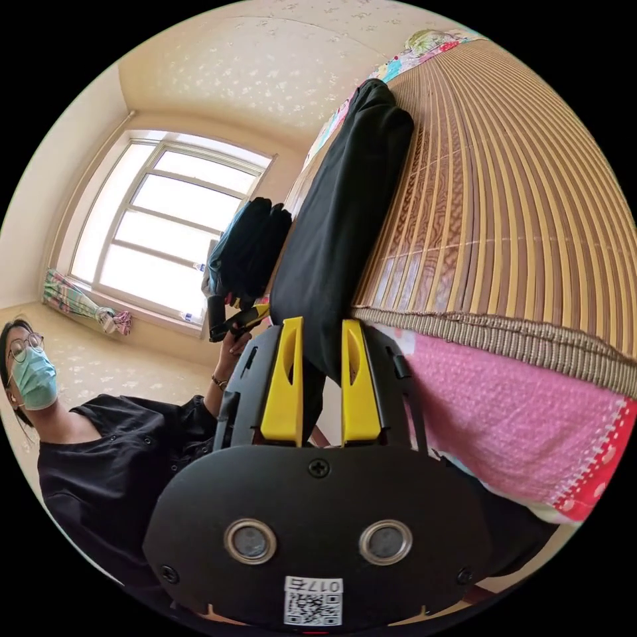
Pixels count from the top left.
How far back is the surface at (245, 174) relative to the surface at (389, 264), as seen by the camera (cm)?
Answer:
Approx. 142.9 centimeters
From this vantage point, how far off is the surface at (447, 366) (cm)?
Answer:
Approx. 8.0 centimeters
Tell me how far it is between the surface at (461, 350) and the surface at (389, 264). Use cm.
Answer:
Approx. 9.0 centimeters
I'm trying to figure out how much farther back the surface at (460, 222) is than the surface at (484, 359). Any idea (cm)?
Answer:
Approx. 2.2 centimeters
